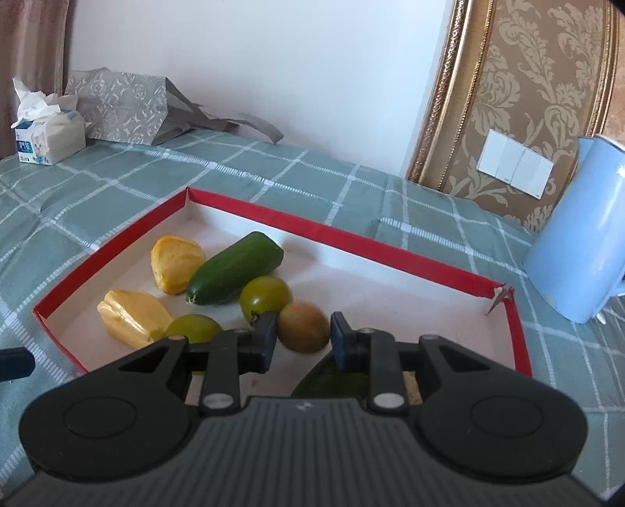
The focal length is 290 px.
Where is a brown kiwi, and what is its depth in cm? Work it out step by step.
Location: (302, 324)
Opposite edges: (303, 301), (303, 353)
Size in the image = 353 - 301 = 52 px
Physical size ≈ 2.5 cm
Depth = focal length × physical size / size in the image = 290 × 2.5 / 52 = 13.9 cm
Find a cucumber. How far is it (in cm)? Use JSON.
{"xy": [222, 277], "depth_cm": 18.6}
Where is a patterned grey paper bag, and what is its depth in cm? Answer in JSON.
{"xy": [122, 106], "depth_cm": 39.2}
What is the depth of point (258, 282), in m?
0.180
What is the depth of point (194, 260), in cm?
20.4
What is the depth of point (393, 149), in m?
0.617
